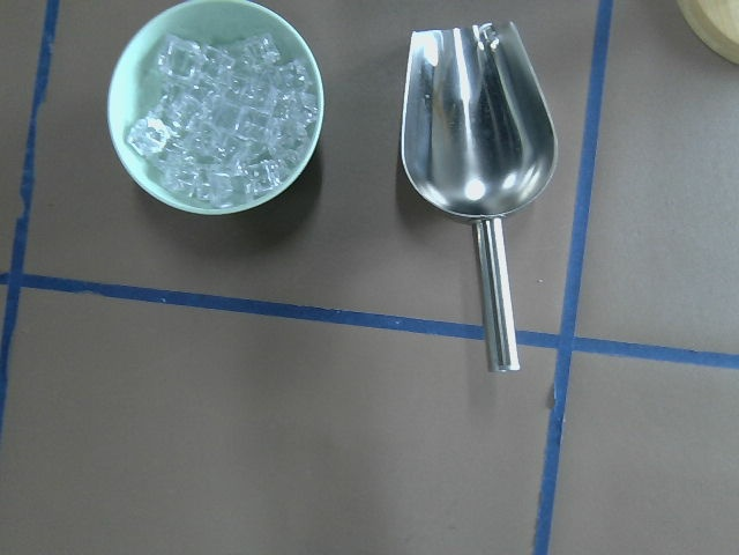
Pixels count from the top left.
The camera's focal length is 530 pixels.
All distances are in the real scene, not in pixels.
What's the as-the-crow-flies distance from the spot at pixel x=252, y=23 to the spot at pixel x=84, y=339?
251 millimeters
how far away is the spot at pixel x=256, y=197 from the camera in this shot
341 millimeters
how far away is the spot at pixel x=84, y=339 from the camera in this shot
389 millimeters
